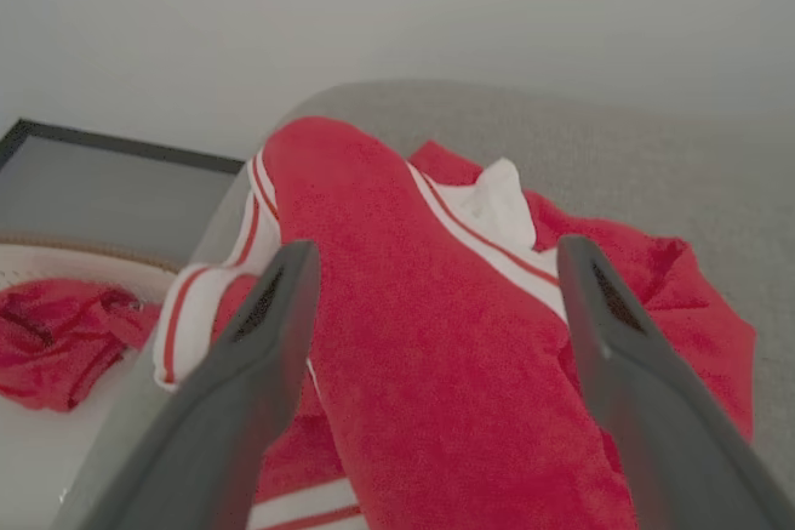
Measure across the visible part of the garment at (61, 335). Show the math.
True span ≈ 11.7 cm
Edges: (53, 409), (68, 279)
Apparent span = √((68 - 53)² + (409 - 279)²) = 131 px
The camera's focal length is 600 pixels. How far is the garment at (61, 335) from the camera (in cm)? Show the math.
Distance = focal length · true span / apparent span = 600 · 11.7 / 131 = 53.6 cm
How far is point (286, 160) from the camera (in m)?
0.281
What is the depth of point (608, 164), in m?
0.344
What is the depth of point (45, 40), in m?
0.649
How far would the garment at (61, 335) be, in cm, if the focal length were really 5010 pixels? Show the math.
Distance = focal length · true span / apparent span = 5010 · 11.7 / 131 = 447.5 cm
